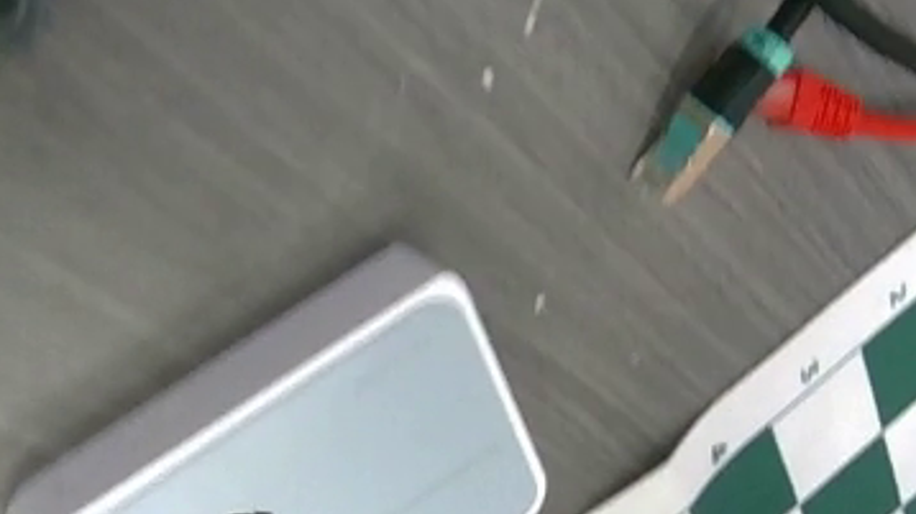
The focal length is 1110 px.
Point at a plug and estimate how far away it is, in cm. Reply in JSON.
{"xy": [717, 106], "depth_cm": 24.6}
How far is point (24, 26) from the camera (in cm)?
18.4
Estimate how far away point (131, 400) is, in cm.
22.4
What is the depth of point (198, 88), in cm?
20.6
